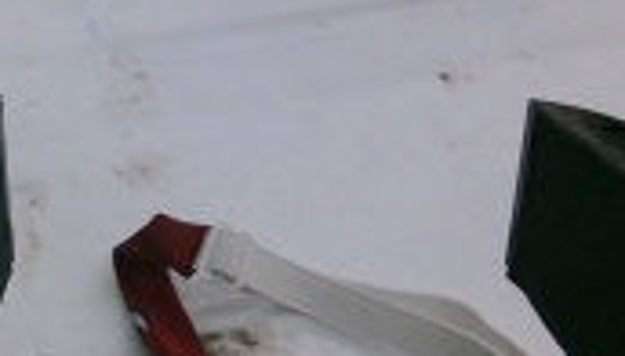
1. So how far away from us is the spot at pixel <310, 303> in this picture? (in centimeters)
20.9 centimeters
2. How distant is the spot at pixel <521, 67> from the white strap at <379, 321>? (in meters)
0.153 meters
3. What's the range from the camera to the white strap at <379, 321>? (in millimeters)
206 millimeters
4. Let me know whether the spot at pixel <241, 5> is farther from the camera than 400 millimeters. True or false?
False
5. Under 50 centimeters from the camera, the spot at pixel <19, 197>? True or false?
True
